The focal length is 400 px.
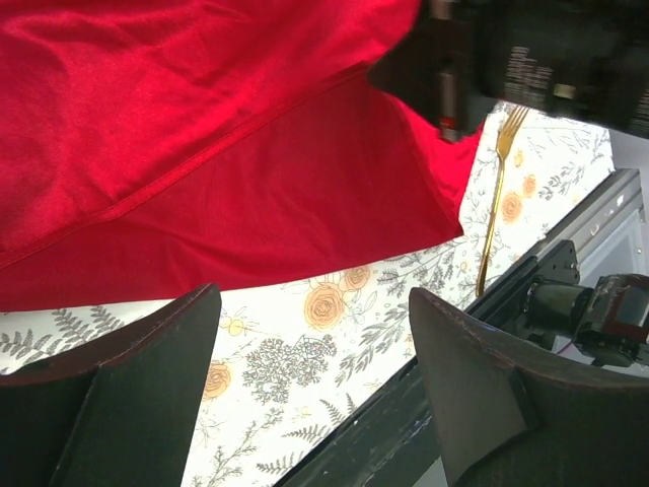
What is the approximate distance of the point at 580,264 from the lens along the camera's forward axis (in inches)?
21.38

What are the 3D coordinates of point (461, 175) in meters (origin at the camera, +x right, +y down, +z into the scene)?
(0.147, -0.073, 0.400)

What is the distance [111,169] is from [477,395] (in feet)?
0.79

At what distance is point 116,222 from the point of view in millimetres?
249

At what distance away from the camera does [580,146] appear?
50.9 cm

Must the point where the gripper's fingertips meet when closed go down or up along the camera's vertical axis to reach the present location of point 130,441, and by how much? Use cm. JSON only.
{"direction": "down", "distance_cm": 2.2}

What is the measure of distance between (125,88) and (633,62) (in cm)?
26.0

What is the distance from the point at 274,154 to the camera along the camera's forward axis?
0.30m

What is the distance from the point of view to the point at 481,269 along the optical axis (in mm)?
435

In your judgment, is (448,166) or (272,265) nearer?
(272,265)

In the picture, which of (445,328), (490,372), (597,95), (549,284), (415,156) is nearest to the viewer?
(490,372)

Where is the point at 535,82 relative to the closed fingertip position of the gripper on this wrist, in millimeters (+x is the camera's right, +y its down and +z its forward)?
(104, -95, 34)

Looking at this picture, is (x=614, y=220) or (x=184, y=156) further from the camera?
(x=614, y=220)

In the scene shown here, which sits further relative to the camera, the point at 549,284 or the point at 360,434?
the point at 549,284

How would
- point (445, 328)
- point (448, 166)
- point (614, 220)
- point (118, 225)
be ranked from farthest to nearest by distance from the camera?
point (614, 220)
point (448, 166)
point (118, 225)
point (445, 328)

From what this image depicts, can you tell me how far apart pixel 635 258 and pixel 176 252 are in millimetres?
695

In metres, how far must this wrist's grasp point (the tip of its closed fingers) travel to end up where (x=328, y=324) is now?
0.20

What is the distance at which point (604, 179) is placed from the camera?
55.6 centimetres

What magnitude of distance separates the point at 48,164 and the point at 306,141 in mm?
172

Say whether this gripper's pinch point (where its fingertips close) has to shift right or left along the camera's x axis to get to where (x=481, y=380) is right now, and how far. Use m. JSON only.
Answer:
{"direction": "right", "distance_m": 0.037}

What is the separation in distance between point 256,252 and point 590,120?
8.54 inches

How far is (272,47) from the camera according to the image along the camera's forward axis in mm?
287

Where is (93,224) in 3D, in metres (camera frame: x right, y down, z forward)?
(-0.137, -0.014, 0.243)

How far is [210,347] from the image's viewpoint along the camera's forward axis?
0.14 metres

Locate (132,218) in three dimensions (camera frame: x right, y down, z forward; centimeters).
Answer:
(-11.8, -1.8, 25.3)

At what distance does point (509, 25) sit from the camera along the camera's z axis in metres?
0.18

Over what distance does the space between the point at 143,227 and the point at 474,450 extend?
0.23 meters
